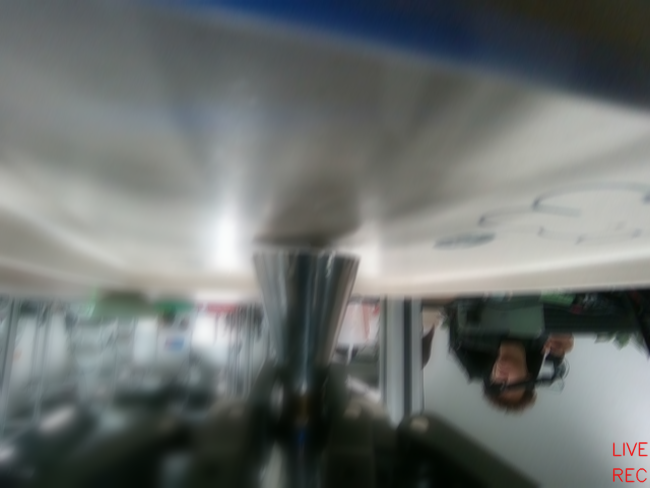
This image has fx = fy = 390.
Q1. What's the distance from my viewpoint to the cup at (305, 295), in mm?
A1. 131

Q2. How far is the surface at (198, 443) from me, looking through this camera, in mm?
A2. 108

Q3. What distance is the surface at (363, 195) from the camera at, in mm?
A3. 91

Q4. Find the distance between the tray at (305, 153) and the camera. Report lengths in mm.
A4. 68

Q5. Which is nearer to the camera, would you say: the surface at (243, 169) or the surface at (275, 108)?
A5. surface at (275, 108)

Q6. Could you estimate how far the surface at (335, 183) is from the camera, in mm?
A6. 83

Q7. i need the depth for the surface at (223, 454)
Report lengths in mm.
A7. 91

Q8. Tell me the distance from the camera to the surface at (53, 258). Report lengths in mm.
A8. 148

